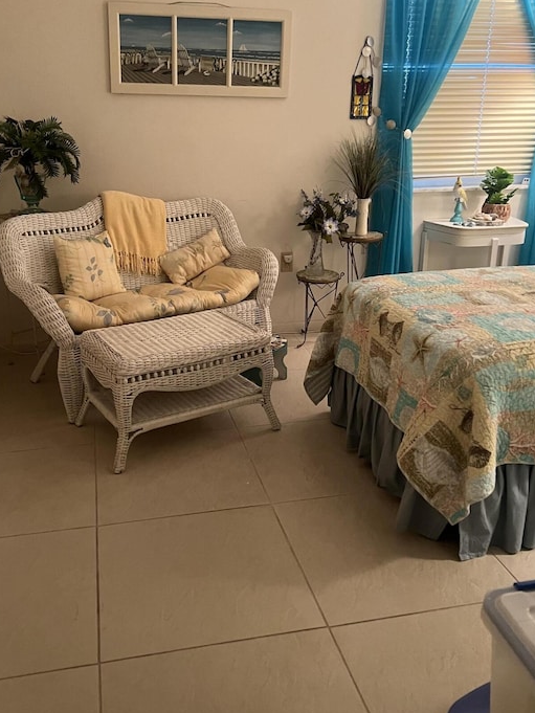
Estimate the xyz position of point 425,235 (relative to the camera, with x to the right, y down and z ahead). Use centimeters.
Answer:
(102, -79, 432)

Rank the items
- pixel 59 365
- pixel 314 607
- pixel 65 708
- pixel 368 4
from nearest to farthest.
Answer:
pixel 65 708 → pixel 314 607 → pixel 59 365 → pixel 368 4

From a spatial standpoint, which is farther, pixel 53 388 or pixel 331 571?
pixel 53 388

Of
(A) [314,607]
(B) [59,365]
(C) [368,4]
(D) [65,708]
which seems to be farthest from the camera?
(C) [368,4]

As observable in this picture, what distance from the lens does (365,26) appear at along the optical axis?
3839 millimetres

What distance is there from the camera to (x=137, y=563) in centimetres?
212

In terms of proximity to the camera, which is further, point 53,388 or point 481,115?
point 481,115

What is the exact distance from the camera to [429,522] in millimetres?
2246

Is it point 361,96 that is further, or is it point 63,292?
point 361,96

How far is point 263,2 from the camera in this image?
11.9 ft

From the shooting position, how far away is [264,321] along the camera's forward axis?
3267 mm

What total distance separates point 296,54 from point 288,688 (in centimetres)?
331

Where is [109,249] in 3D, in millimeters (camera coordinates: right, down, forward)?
(-803, -543, 3339)

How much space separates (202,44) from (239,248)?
115cm

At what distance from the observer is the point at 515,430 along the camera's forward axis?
208 cm

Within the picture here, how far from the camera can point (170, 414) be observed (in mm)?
2708

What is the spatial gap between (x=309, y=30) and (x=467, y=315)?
7.40ft

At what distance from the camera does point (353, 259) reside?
422 centimetres

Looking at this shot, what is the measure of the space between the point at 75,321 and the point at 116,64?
153 cm

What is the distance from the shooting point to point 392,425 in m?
2.43

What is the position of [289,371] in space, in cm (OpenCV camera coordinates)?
(12, 8, 369)

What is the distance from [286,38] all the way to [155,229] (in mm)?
1336

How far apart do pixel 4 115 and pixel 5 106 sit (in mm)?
49
